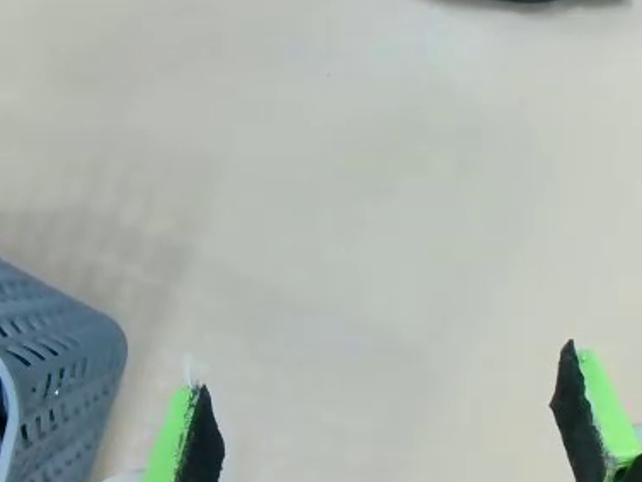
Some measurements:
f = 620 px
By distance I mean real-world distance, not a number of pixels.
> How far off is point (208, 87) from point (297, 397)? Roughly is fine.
17 cm
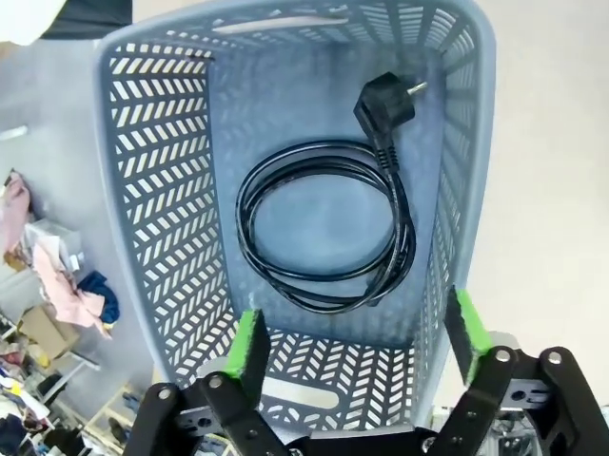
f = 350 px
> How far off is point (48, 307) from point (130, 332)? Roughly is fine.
94 cm
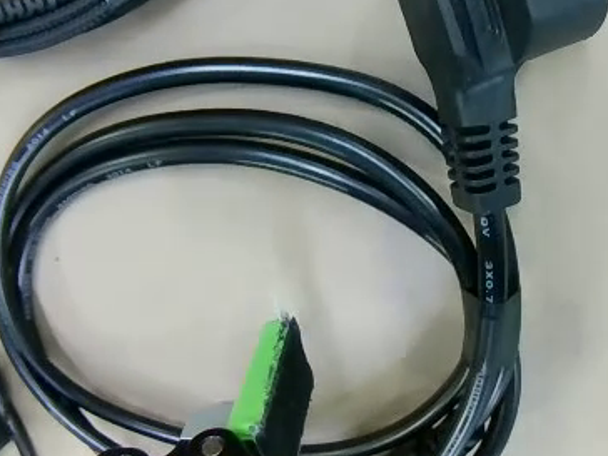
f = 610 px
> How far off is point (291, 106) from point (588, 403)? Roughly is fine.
13 cm
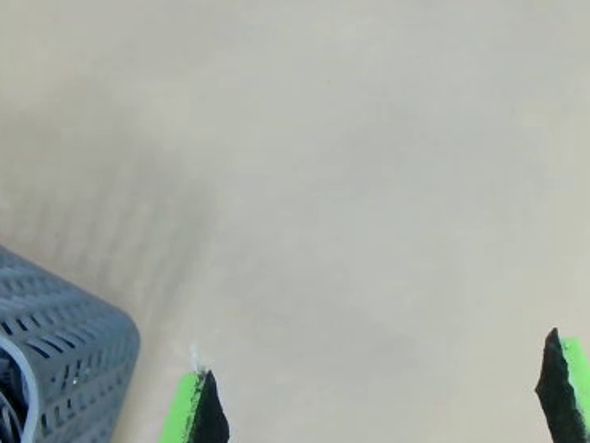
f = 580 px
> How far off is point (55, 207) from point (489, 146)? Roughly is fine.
25 cm
